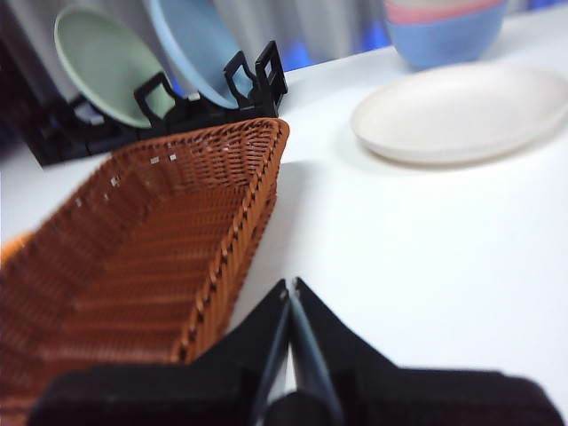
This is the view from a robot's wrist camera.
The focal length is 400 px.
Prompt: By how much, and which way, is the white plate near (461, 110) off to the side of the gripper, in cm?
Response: 18.5 centimetres right

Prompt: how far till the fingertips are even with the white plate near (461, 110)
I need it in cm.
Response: 34.0 centimetres

